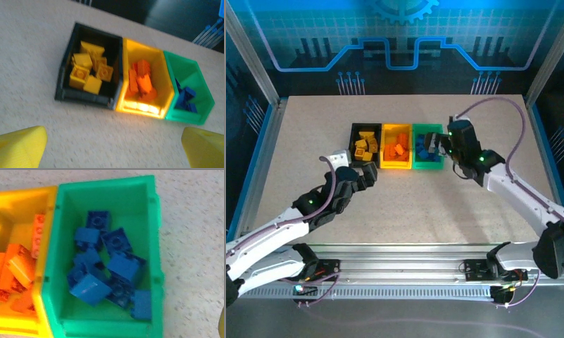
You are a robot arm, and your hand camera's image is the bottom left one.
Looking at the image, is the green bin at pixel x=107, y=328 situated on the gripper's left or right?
right
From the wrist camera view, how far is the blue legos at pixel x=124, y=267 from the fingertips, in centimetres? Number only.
17
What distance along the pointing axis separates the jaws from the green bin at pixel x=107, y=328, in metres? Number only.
0.11
